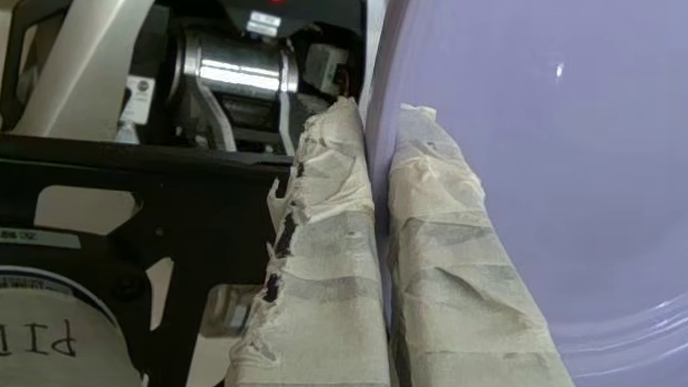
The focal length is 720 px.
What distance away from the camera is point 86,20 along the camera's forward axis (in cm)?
80.1

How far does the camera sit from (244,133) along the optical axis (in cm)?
87.7

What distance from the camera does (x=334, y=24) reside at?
938mm

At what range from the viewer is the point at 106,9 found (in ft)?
2.630

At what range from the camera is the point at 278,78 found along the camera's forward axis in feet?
3.113

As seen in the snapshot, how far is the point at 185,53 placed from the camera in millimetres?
894
